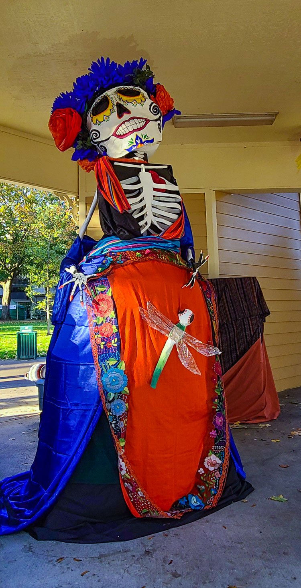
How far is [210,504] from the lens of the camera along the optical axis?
1917 mm

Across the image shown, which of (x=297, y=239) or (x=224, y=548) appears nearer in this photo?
(x=224, y=548)

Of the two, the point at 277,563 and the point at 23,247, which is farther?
the point at 23,247

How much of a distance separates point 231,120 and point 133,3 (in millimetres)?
1508

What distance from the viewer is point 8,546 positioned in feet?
5.59

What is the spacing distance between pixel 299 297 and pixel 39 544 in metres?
4.31

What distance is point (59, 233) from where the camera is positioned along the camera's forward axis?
11617mm

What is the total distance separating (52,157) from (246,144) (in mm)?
1871

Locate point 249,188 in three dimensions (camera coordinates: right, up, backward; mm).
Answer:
(960, 1020, -3967)

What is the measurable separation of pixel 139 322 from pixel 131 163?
2.77 ft

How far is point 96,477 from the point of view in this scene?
5.86 ft

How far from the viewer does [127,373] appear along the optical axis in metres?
1.81

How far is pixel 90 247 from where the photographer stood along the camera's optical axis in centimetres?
227

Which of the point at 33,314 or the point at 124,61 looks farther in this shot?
the point at 33,314

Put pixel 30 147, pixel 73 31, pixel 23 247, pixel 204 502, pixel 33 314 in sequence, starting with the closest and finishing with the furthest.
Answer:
pixel 204 502
pixel 73 31
pixel 30 147
pixel 23 247
pixel 33 314

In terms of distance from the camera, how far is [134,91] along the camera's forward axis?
2.21 m

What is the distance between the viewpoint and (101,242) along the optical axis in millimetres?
2117

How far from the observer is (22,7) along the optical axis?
7.35 feet

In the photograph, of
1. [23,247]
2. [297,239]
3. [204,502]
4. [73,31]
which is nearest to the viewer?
[204,502]

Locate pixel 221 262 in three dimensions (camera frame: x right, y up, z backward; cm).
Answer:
(71, 32, -411)

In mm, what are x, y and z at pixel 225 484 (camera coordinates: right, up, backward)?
(373, -951, -2039)

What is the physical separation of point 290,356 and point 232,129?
269 cm

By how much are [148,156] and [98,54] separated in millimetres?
954
